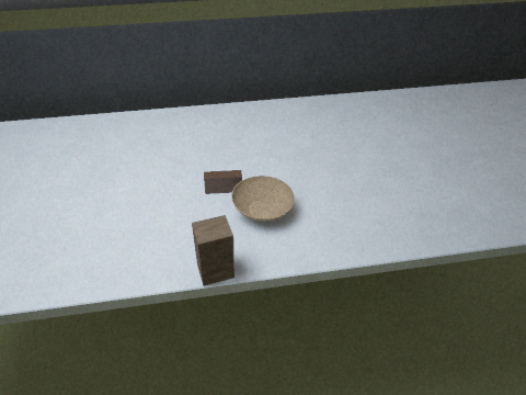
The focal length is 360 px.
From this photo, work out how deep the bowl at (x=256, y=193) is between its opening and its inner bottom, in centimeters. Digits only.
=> 4
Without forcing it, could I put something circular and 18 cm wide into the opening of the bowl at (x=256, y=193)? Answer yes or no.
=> no
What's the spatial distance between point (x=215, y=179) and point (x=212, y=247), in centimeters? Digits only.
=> 23
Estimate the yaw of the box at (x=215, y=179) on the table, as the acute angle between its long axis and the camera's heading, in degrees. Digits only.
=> 80
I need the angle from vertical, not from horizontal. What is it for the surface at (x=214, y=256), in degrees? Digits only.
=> 0
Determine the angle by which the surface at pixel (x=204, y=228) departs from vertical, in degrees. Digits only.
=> 90
